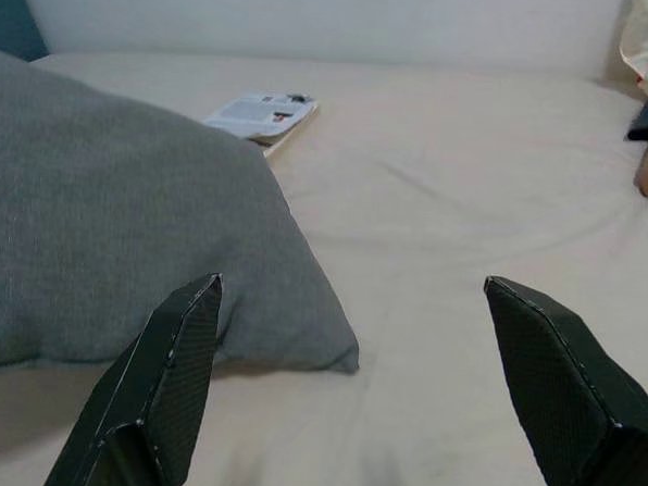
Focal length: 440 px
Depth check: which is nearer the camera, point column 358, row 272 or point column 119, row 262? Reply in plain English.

The nearer one is point column 119, row 262.

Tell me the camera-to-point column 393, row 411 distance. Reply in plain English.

About 0.296 meters.

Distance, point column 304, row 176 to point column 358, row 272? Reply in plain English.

0.175 meters

